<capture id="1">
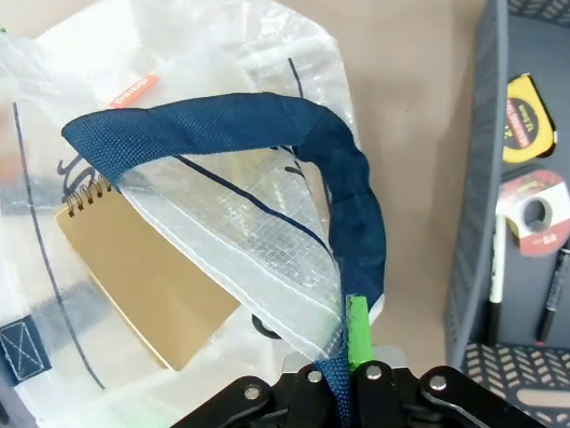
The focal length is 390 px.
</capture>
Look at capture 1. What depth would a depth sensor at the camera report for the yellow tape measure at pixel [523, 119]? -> I'd estimate 25.6 cm.
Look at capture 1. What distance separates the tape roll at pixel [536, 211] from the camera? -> Estimated at 28.4 cm.
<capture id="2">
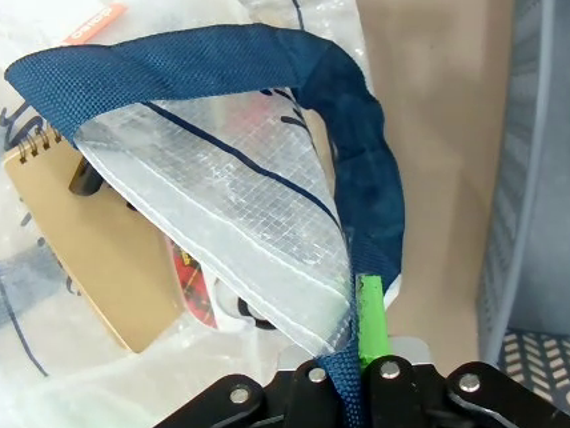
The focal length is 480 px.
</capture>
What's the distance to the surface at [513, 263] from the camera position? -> Roughly 19.3 cm from the viewpoint.
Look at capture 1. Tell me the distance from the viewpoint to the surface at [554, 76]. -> It's 25.9 cm away.
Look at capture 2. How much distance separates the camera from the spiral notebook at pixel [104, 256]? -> Looks like 26.9 cm.
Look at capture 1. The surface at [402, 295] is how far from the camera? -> It's about 32.8 cm away.
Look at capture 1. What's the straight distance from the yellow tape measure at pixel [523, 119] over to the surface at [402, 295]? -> The distance is about 18.2 cm.
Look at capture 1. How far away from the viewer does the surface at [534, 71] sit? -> That's 26.4 cm.
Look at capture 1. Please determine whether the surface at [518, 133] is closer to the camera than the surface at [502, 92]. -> no
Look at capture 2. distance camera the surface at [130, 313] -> About 27.5 cm from the camera.
